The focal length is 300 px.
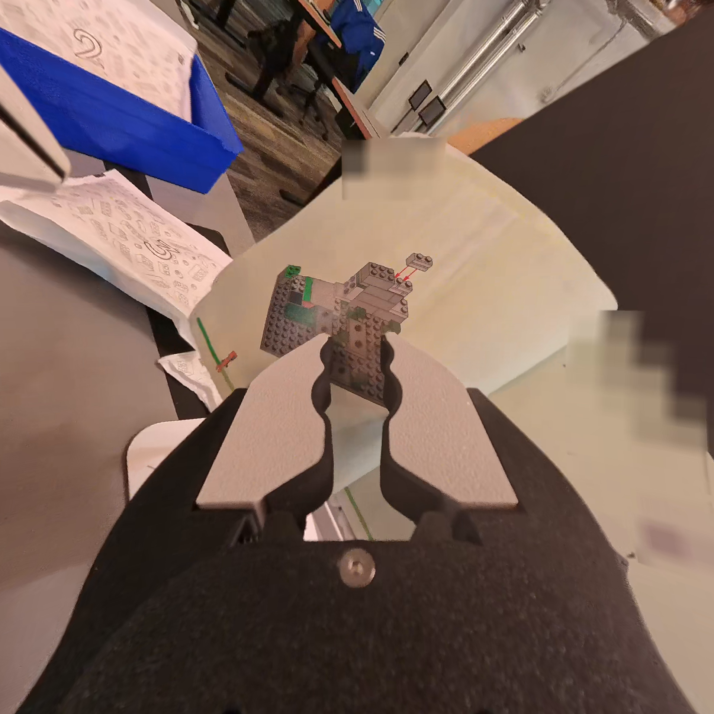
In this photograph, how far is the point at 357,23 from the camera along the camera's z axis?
3.082 metres

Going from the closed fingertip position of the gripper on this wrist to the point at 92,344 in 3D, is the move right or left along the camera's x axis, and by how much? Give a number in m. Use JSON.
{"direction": "left", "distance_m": 0.247}

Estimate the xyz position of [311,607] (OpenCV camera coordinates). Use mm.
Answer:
(-7, 38, 45)

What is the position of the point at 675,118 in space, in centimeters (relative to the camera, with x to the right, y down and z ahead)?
(16.9, -12.6, 15.8)

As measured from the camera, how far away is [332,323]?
0.158m

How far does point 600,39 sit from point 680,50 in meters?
5.151

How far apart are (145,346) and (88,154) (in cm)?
27.4

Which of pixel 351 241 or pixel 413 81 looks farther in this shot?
pixel 413 81

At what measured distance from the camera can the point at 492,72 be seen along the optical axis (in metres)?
3.884

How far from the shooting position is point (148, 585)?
5.1 centimetres

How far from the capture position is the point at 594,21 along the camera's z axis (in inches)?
129.03

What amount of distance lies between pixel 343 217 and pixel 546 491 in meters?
0.174

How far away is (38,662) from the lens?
18.0 centimetres

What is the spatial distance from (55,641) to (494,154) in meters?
0.403

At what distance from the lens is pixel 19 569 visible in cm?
19.1

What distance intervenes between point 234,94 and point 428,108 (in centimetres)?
273.6

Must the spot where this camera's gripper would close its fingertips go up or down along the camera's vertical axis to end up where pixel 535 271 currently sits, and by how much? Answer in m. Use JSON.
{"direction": "up", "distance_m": 0.033}

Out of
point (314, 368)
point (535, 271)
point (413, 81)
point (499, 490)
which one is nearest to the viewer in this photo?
point (499, 490)

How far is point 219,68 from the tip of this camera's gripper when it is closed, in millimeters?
3508

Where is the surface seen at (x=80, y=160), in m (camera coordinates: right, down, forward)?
(-0.335, -0.238, 0.363)

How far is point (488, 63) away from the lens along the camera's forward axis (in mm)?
3748

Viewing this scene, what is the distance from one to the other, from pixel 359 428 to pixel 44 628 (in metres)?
0.242

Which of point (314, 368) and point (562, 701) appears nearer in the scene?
point (562, 701)

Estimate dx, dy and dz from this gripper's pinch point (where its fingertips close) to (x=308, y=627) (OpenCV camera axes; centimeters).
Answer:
(-0.7, 4.7, -10.1)

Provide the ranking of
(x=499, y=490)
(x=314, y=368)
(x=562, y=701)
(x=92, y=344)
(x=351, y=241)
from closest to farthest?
(x=562, y=701) < (x=499, y=490) < (x=314, y=368) < (x=351, y=241) < (x=92, y=344)

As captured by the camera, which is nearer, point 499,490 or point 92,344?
point 499,490

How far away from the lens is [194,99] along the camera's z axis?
493mm
